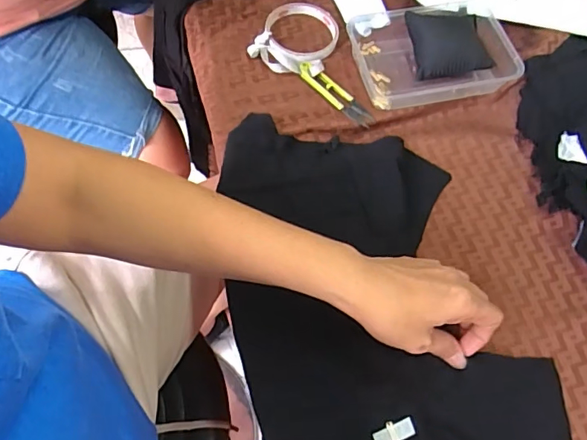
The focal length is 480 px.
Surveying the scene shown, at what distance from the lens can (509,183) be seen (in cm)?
51.2

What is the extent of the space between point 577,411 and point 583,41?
0.422 metres

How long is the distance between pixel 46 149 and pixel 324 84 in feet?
1.016

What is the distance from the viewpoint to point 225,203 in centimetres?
35.4

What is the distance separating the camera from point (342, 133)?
0.511 metres

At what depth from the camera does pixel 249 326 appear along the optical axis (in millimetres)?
429

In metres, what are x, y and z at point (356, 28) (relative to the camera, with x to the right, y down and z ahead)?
(0.073, -0.225, 0.556)

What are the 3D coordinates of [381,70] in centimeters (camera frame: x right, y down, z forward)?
(10.1, -17.2, 55.1)

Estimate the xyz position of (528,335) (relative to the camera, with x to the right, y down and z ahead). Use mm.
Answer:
(217, 106, 455)

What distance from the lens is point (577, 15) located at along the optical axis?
1.913 feet

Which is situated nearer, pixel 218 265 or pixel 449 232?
pixel 218 265

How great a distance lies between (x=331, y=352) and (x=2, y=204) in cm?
27.7

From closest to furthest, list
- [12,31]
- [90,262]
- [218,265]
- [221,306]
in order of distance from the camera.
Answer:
[218,265]
[90,262]
[12,31]
[221,306]

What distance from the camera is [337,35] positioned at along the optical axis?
541 millimetres

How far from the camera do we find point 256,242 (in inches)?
13.56

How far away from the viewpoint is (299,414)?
409 millimetres

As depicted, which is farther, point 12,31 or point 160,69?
point 160,69

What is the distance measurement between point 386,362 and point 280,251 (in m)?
0.150

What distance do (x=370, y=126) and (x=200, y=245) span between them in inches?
10.49

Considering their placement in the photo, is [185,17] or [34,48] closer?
[185,17]

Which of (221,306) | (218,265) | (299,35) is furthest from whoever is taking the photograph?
(221,306)

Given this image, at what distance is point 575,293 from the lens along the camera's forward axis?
47.6 centimetres

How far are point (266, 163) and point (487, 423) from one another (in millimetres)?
293
